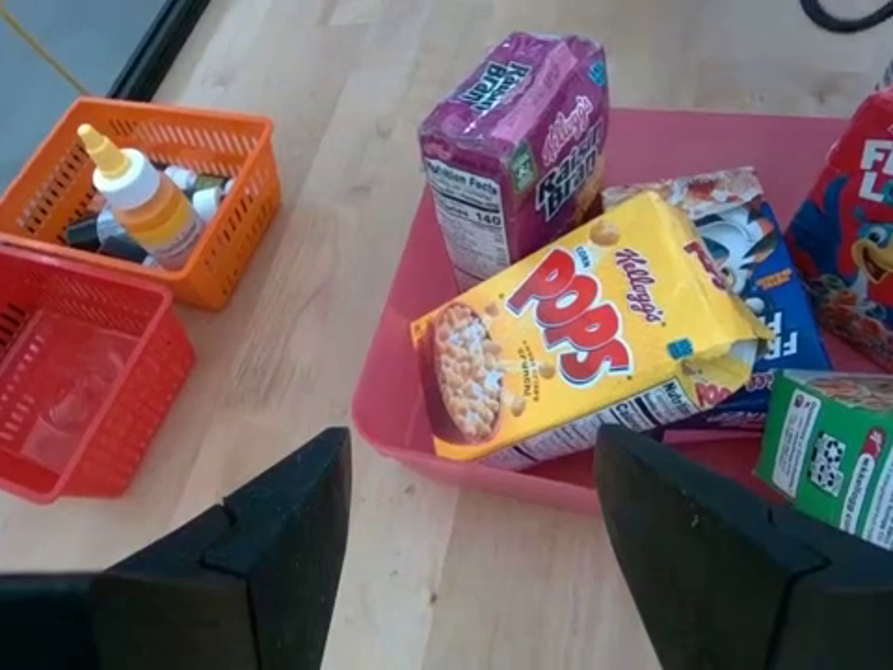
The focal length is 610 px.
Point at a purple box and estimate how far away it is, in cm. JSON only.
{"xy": [514, 133], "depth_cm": 21.4}
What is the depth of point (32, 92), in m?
1.96
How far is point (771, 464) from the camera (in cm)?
22.0
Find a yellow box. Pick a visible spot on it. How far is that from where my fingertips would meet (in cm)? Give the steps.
Where the fingertips would meet: pixel (470, 447), depth ≈ 11.0 cm
Yellow box: pixel (605, 335), depth ≈ 22.1 cm
Forward = object depth − fingertip depth = 22.1 − 11.0 = 11.1 cm
Right of the fingertips ≈ 6.0 cm
Down from the fingertips ≈ -2.1 cm
Straight-line distance = √(forward² + right² + down²) = √(11.1² + 6.0² + (-2.1)²) = 12.8 cm
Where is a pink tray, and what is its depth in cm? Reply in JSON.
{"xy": [663, 142], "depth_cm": 29.0}
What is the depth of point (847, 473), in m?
0.18
